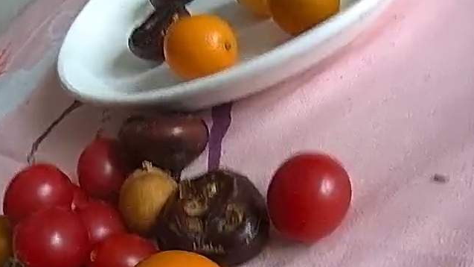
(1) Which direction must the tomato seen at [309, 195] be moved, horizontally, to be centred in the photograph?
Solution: Left
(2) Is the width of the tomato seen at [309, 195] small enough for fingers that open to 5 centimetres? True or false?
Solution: True
